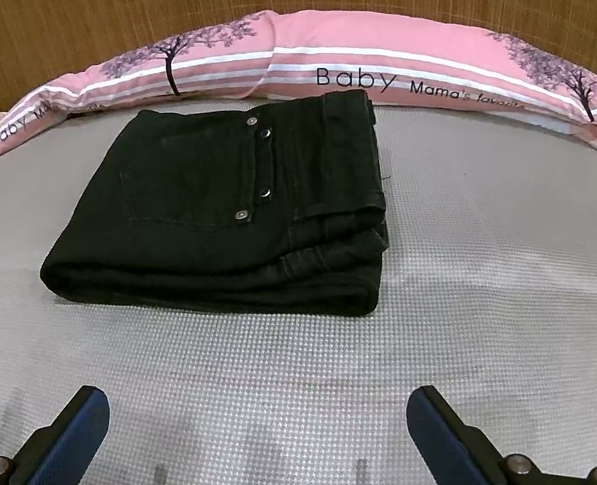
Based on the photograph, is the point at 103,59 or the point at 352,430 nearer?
the point at 352,430

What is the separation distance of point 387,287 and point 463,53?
35.1 cm

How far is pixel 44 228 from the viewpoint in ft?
1.01

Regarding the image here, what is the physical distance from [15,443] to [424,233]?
0.35 m

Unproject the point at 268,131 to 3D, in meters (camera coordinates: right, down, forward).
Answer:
(-0.024, -0.095, 0.296)

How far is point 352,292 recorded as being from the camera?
219mm

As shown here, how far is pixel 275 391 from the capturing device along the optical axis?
0.19 metres

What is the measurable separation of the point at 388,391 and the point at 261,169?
0.19 meters

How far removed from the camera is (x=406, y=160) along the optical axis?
348 millimetres

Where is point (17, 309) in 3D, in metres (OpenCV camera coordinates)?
(-0.246, 0.052, 0.239)

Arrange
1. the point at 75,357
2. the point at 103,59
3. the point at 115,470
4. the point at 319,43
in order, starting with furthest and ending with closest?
the point at 103,59, the point at 319,43, the point at 75,357, the point at 115,470

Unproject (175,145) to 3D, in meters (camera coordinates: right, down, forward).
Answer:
(-0.114, -0.094, 0.318)

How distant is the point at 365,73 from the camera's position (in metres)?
0.40

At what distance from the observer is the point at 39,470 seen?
5.3 cm

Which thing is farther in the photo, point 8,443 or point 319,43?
point 319,43

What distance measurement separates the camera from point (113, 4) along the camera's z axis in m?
0.51

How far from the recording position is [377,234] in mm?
219

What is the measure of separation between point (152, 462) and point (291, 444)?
0.08 meters

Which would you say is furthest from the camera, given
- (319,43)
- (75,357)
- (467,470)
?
(319,43)

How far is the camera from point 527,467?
0.202ft

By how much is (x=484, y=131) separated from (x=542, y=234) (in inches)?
7.14

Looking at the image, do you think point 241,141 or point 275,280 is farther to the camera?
point 241,141

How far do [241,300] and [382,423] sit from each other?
0.382 feet
